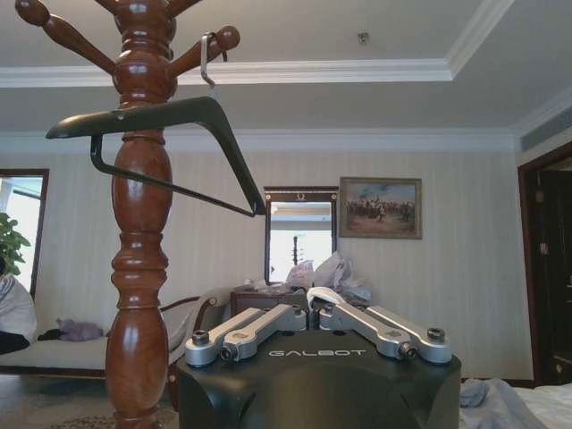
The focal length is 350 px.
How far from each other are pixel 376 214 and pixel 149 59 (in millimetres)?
3204

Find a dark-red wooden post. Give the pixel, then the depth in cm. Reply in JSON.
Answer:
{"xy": [139, 233], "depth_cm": 48.2}

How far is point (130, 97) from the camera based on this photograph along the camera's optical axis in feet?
1.618

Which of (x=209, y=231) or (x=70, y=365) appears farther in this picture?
(x=209, y=231)

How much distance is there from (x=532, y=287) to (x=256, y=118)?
9.892 feet

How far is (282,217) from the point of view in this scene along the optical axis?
3515mm

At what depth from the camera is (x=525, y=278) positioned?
333.8cm

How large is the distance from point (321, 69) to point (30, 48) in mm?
2119

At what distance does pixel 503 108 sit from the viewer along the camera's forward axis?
3.103 m

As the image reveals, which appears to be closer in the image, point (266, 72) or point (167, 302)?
point (266, 72)

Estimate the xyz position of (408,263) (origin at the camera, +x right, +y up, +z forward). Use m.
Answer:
(1.180, -0.424, 3.432)

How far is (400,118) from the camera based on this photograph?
331.7 centimetres

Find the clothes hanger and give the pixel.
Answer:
(170, 121)

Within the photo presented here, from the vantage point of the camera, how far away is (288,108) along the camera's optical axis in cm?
313.7

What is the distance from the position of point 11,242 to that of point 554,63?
5175mm

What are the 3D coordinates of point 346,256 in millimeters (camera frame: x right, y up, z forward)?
(574, -366, 3470)

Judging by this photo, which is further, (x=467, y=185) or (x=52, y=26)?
(x=467, y=185)

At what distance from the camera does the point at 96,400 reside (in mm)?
2779

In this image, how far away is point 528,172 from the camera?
3.349 m
